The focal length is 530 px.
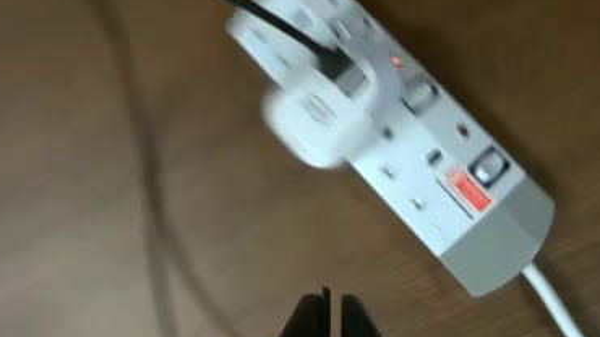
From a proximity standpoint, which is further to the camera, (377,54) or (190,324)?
(190,324)

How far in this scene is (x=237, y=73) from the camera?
335 mm

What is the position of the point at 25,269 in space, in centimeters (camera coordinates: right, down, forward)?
(-18.1, 6.6, 36.4)

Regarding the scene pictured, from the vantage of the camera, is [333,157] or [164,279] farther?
[164,279]

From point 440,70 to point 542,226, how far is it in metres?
0.105

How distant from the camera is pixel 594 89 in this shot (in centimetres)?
28.5

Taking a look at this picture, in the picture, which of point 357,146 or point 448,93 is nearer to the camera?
point 357,146

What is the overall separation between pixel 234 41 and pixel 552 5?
7.68 inches

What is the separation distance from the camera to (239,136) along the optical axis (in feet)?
1.093

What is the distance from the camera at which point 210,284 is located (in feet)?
1.094

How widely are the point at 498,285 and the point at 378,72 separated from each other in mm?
126

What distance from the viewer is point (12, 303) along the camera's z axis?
0.365 metres

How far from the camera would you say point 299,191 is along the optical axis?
0.322 meters

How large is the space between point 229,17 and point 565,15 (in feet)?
0.675

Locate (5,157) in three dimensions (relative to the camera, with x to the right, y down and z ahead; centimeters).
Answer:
(-20.1, -0.8, 37.2)

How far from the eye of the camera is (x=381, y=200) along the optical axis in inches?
12.22

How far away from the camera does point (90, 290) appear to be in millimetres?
352

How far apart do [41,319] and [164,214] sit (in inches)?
4.28

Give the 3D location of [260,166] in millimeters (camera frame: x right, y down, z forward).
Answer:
(-24, -2, 329)

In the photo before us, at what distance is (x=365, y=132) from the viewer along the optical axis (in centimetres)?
26.0

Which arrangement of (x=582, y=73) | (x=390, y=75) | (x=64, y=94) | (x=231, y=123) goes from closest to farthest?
(x=390, y=75), (x=582, y=73), (x=231, y=123), (x=64, y=94)

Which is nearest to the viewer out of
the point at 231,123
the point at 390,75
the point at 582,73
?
the point at 390,75

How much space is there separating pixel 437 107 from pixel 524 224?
0.250ft
